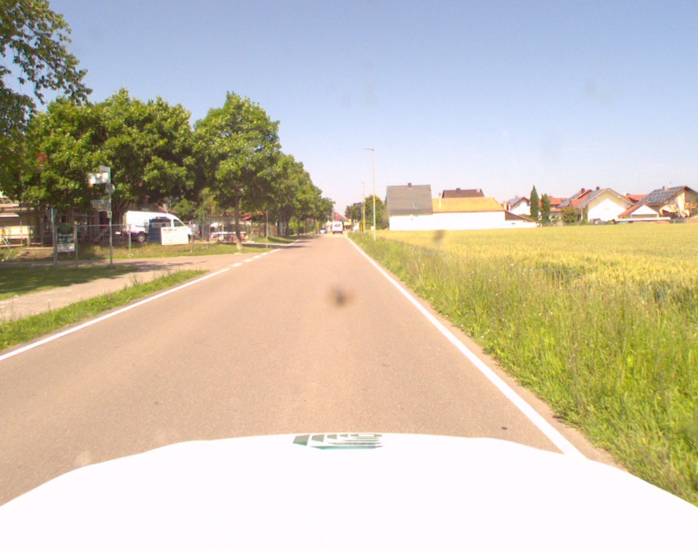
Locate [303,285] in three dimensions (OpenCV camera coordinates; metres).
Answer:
(-1.20, 0.23, 14.45)

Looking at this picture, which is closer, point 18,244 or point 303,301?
point 303,301

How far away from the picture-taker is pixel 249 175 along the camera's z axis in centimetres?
3808

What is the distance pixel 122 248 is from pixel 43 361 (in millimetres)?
28987

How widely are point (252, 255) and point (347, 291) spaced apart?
59.6 ft

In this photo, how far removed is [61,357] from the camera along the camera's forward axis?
21.6ft

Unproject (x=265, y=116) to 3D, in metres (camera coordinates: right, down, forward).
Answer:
(-5.79, -10.89, 37.13)

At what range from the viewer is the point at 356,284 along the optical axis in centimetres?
1449

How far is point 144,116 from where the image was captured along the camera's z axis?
3098 cm

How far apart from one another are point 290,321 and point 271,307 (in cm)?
167

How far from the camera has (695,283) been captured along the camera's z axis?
24.3 feet

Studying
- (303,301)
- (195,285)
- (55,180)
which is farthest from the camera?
(55,180)

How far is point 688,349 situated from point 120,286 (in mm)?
13584

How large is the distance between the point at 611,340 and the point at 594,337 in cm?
15

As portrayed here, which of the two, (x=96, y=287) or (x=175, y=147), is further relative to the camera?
(x=175, y=147)

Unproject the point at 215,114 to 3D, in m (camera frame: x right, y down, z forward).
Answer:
(-9.30, -11.04, 37.03)

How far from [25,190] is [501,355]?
3404 centimetres

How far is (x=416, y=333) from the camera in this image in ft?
26.0

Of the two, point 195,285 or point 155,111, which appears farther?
point 155,111

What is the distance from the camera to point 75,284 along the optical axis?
1553 centimetres

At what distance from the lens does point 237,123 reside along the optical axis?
36.5 metres

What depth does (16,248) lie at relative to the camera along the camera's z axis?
3290 cm

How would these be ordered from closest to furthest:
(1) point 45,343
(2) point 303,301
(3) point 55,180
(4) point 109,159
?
(1) point 45,343
(2) point 303,301
(3) point 55,180
(4) point 109,159
